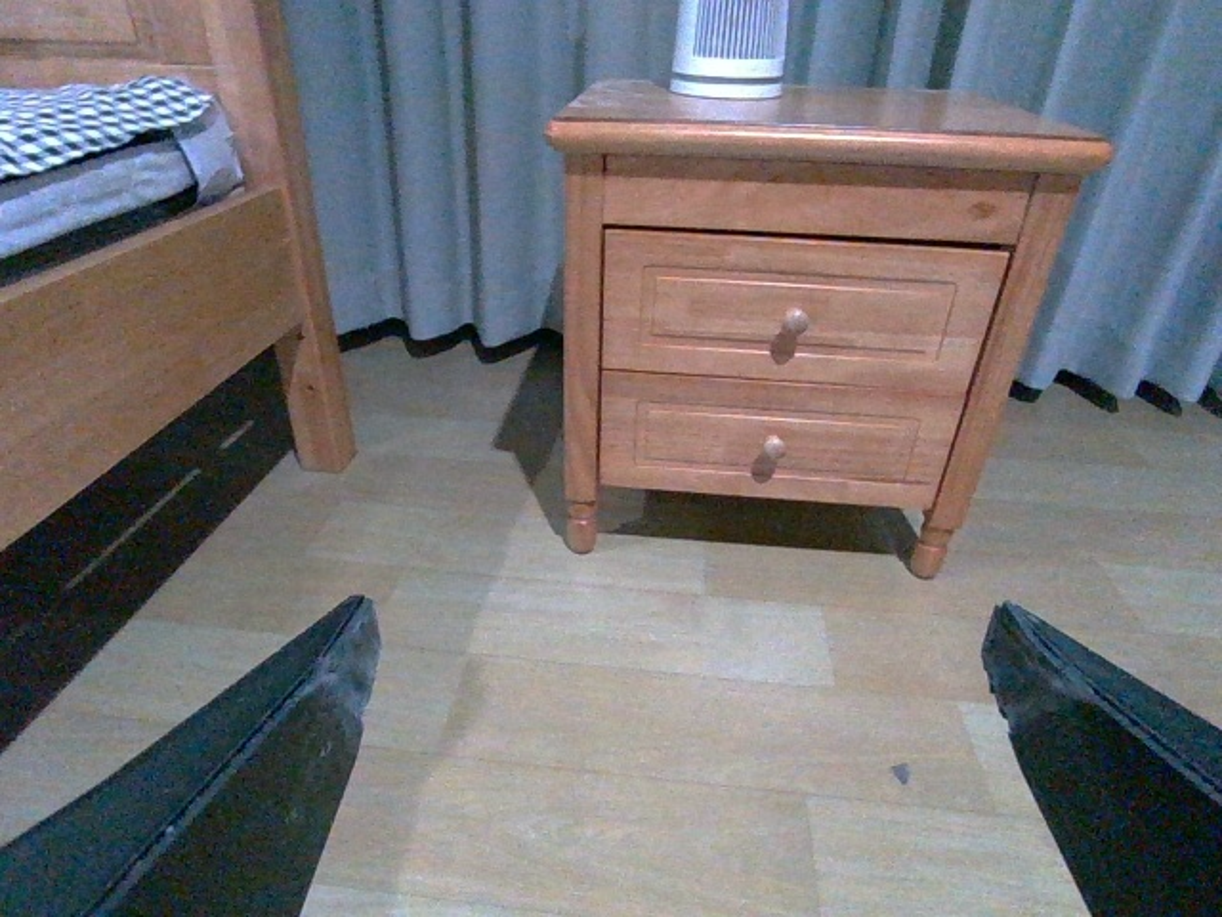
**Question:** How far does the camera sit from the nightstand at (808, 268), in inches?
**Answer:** 27.4

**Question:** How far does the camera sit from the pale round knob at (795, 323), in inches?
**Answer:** 28.3

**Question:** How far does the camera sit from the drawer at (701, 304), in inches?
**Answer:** 28.5

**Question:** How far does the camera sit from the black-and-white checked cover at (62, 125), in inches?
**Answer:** 23.9

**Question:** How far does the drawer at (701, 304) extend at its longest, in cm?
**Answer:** 36.2

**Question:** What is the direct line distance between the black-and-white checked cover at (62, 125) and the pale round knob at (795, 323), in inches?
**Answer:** 25.2

